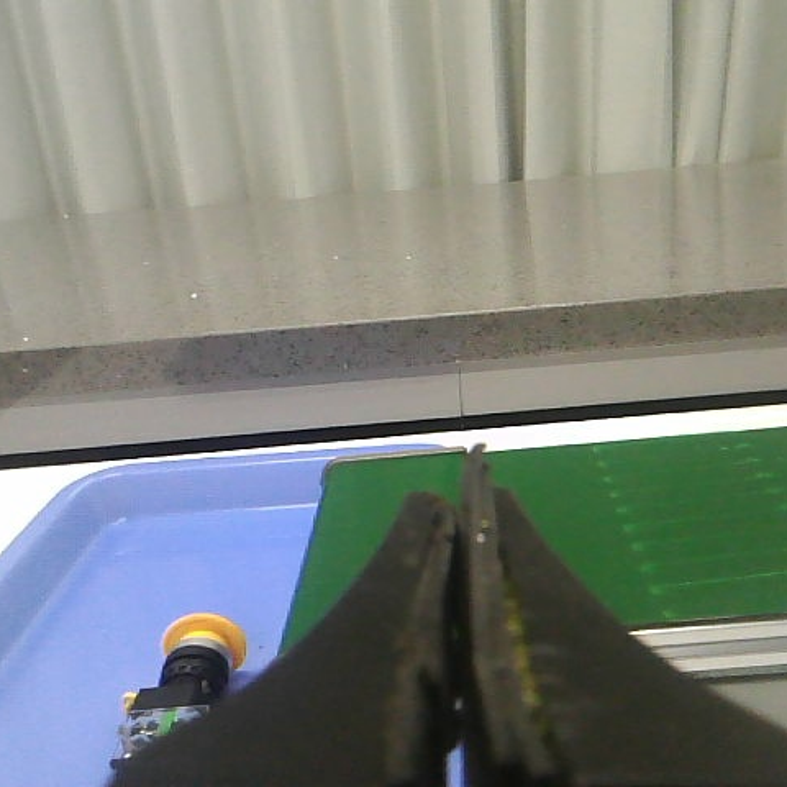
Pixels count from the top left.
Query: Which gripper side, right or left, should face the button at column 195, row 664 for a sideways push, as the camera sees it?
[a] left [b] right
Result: [a]
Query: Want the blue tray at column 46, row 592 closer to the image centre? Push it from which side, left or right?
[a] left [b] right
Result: [a]
